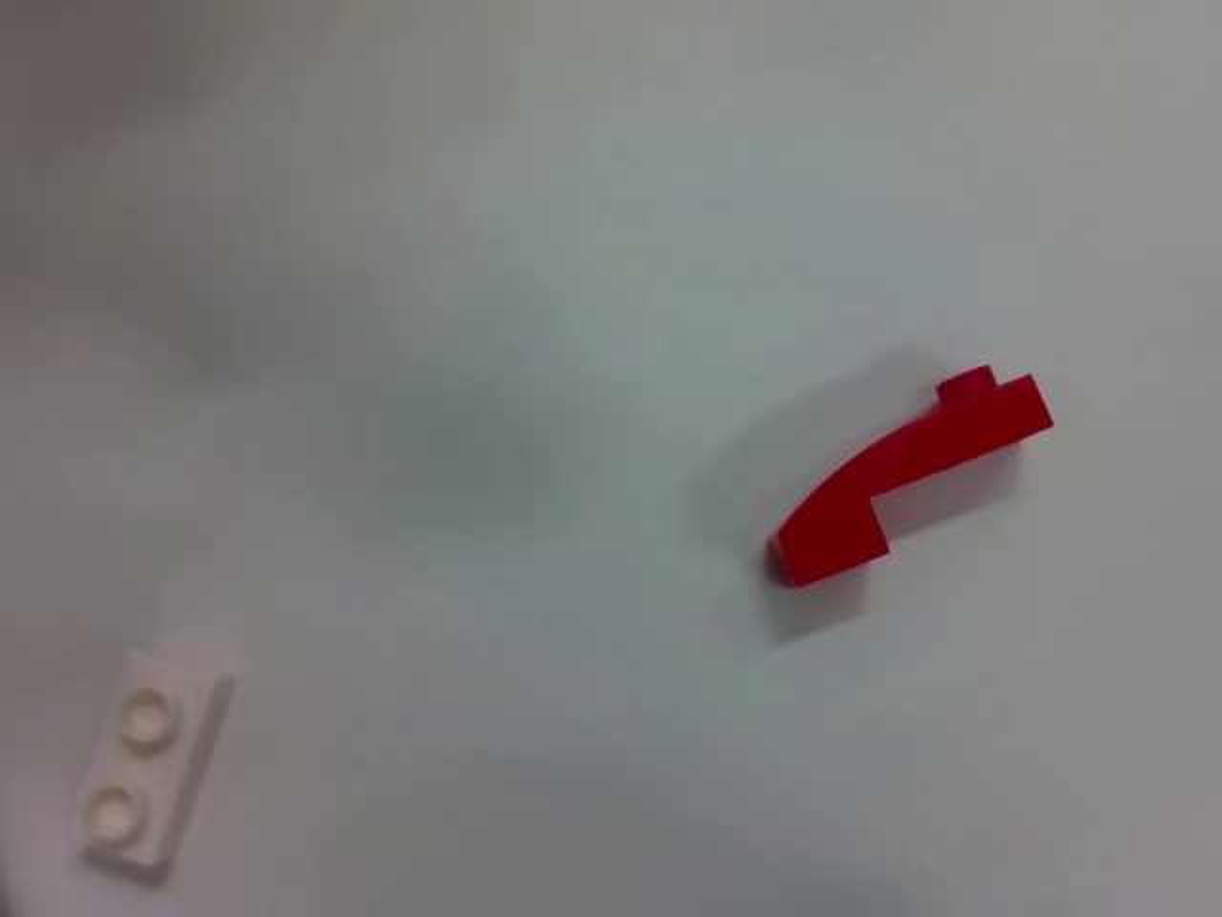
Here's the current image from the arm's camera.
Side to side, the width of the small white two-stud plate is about 1.7cm.
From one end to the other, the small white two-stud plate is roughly 3.7cm.
